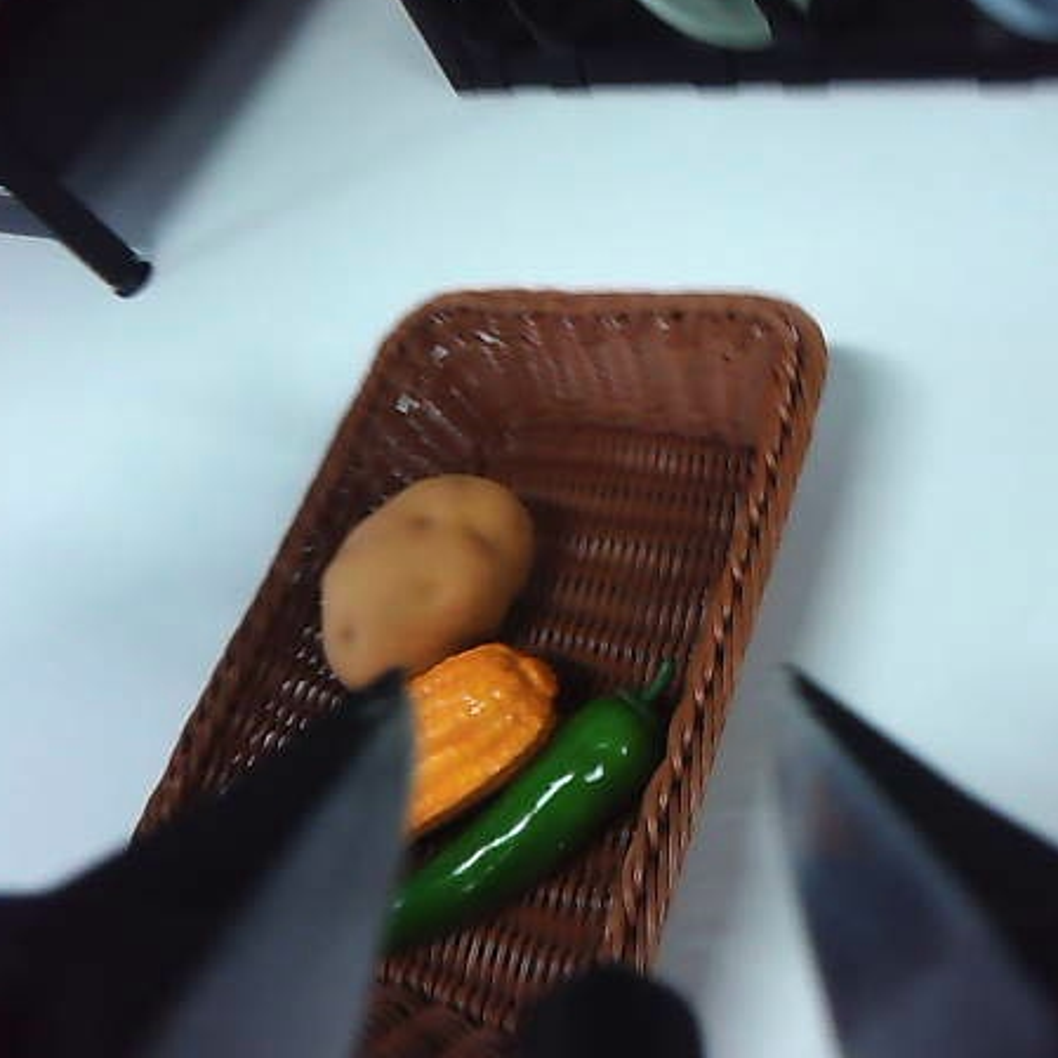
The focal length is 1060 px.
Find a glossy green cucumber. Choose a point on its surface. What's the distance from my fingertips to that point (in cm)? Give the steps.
Where the fingertips would meet: pixel (602, 744), depth: about 12.3 cm
Glossy green cucumber: pixel (531, 818), depth: about 33.6 cm
Ahead = object depth - fingertip depth = 33.6 - 12.3 = 21.3 cm
Right of the fingertips: about -2.1 cm
Down from the fingertips: about 7.5 cm
Total distance = sqrt(ahead^2 + right^2 + down^2) = sqrt(21.3^2 + (-2.1)^2 + 7.5^2) = 22.7 cm
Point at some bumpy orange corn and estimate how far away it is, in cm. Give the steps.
Location: (470, 731)
Opposite edges: (481, 801), (484, 645)
Size in pixels = sqrt((484 - 481)^2 + (801 - 645)^2) = 156 px
Physical size: about 5.0 cm
Distance = focal length * physical size / size in pixels = 1060 * 5.0 / 156 = 34.0 cm
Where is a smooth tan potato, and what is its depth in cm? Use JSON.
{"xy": [427, 576], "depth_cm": 36.7}
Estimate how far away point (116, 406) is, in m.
0.609
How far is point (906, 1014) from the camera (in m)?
0.090
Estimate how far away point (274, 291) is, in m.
0.609
